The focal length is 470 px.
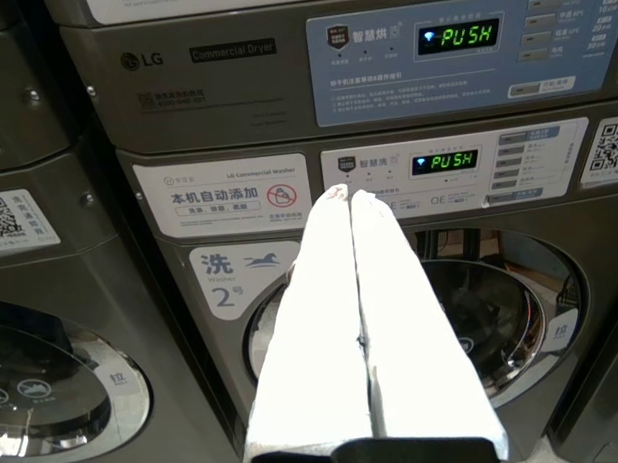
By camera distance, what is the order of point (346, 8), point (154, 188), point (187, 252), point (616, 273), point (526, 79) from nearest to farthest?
point (346, 8) < point (526, 79) < point (154, 188) < point (187, 252) < point (616, 273)

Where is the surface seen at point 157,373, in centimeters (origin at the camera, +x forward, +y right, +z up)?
(79.3, -25.8, -24.1)

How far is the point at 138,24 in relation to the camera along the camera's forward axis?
39.8 cm

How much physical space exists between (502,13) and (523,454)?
1.042 metres

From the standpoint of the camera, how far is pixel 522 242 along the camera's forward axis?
1.993 feet

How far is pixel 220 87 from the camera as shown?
43.5cm

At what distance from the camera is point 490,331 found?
29.47 inches

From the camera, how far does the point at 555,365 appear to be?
2.665 ft

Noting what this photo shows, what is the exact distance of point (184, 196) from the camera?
52.6cm

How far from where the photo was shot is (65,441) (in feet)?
2.922

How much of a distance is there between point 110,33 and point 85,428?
2.524ft

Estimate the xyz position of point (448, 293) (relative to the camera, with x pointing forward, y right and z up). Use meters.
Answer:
(0.685, 0.201, -0.090)

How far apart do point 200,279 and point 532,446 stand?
89.1cm

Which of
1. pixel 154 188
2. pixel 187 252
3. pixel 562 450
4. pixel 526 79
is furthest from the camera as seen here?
pixel 562 450

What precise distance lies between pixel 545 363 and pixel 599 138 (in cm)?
44.7

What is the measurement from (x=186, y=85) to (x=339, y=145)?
6.28 inches

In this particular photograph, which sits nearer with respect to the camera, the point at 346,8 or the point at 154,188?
the point at 346,8

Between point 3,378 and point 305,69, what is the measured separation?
29.10 inches

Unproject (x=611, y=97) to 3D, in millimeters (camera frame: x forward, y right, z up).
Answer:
(469, 301, 134)

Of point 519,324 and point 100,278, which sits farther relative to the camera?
point 519,324

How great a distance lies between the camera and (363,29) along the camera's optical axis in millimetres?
403

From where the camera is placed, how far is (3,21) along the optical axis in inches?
16.80

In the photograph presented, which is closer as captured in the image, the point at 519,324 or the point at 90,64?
the point at 90,64
